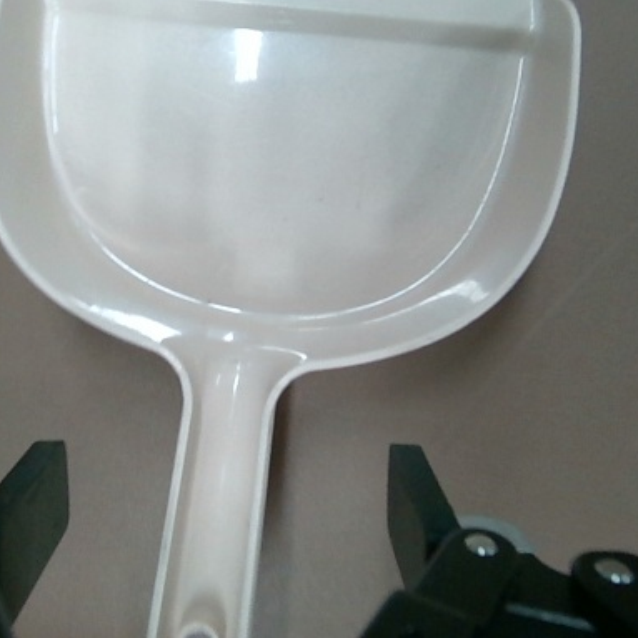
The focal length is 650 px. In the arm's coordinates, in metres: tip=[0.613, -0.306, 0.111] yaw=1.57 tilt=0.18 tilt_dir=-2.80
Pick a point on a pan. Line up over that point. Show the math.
Pan: pixel (280, 155)
Where the gripper would land: (247, 441)
Error right in the picture ~ 0.012 m
Error up in the picture ~ 0.109 m
Picture right, in the arm's axes = (cos(yaw), sin(yaw)) = (cos(1.57), sin(1.57)) = (0.001, 1.000)
Picture up, in the arm's axes = (-sin(yaw), cos(yaw)) = (-1.000, 0.001)
Move = error right * picture right + error up * picture up = 0.012 * (0.001, 1.000) + 0.109 * (-1.000, 0.001) = (-0.109, 0.012) m
Goal = tip + move = (0.613, -0.306) + (-0.109, 0.012) = (0.504, -0.294) m
Distance to move = sqrt((-0.109)**2 + 0.012**2) = 0.110 m
Lined up already (within 0.02 m)? 0.110 >= 0.02, so no
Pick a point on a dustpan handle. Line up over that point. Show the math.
Dustpan handle: pixel (225, 480)
Where the gripper would land: (247, 441)
Error right in the picture ~ -0.007 m
Error up in the picture ~ -0.012 m
Picture right, in the arm's axes = (cos(yaw), sin(yaw)) = (cos(1.57), sin(1.57)) = (0.001, 1.000)
Picture up, in the arm's axes = (-sin(yaw), cos(yaw)) = (-1.000, 0.001)
Move = error right * picture right + error up * picture up = -0.007 * (0.001, 1.000) + (-0.012) * (-1.000, 0.001) = (0.012, -0.007) m
Goal = tip + move = (0.613, -0.306) + (0.012, -0.007) = (0.625, -0.313) m
Distance to move = sqrt(0.012**2 + (-0.007)**2) = 0.014 m
Lined up already (within 0.02 m)? 0.014 < 0.02, so yes
